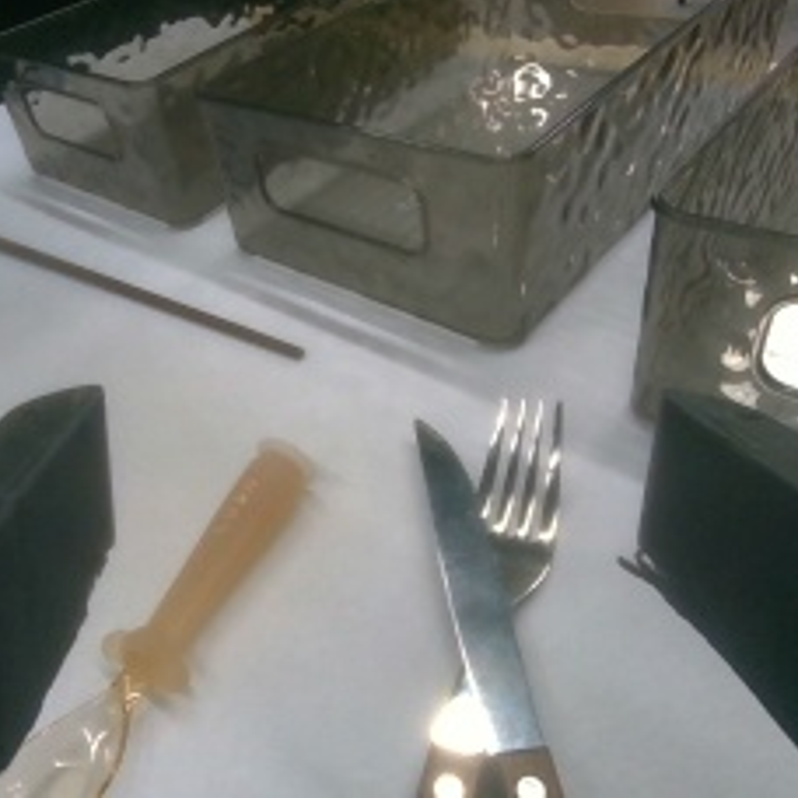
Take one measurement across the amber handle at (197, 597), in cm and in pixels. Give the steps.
True size ≈ 8.3 cm
Edges: (131, 681), (307, 459)
Apparent size = √((307 − 131)² + (681 − 459)²) = 283 px
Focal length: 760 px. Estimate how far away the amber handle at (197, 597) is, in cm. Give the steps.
Distance = focal length × true size / apparent size = 760 × 8.3 / 283 = 22.3 cm
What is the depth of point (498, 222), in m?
0.24
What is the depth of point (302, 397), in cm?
27.9
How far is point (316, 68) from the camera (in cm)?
36.2
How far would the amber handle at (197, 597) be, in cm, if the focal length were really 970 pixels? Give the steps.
Distance = focal length × true size / apparent size = 970 × 8.3 / 283 = 28.4 cm
